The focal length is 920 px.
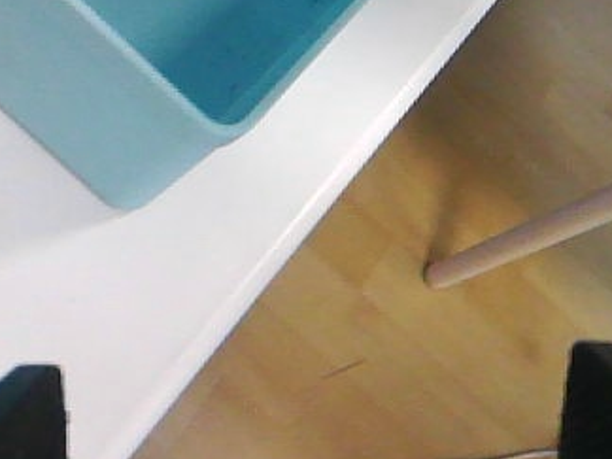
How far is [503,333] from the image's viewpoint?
5.085ft

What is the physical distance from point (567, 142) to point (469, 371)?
0.558 meters

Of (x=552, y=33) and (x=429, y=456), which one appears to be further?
(x=552, y=33)

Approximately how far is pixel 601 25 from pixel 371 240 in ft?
2.849

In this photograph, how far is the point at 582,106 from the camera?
1850 millimetres

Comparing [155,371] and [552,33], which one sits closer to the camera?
[155,371]

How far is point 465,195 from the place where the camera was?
5.282ft

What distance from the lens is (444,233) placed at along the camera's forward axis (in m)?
1.556

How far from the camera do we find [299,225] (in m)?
0.431

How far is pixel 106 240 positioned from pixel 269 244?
7.5cm

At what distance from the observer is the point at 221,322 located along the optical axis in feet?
1.295

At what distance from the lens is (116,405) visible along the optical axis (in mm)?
360

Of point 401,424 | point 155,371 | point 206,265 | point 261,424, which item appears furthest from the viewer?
point 401,424

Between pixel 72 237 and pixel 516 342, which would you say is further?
pixel 516 342

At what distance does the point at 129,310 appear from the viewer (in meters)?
0.374

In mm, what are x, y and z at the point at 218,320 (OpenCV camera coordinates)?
(-37, 38, 394)

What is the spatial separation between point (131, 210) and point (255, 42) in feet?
0.371

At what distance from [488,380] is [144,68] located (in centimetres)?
128.8

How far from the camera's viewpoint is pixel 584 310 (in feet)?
5.443

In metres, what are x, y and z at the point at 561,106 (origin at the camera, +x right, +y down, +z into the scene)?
(0.509, -0.244, 1.820)

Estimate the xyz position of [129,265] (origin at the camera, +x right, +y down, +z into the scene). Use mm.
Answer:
(-72, 14, 381)

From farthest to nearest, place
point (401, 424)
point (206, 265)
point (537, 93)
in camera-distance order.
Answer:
point (537, 93) > point (401, 424) > point (206, 265)

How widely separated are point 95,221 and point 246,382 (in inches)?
36.77
